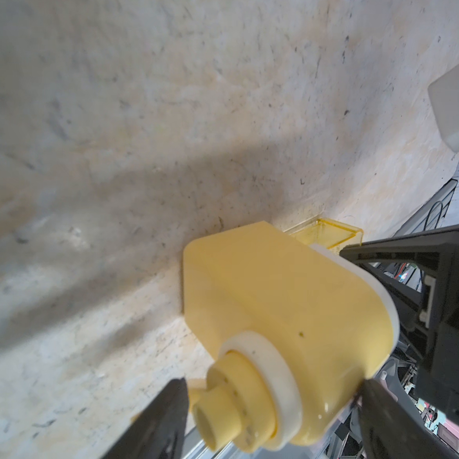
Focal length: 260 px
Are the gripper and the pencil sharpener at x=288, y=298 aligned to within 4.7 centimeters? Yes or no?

yes

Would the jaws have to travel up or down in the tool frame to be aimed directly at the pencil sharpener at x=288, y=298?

up

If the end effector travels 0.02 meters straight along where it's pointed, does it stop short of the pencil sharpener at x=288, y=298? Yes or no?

no

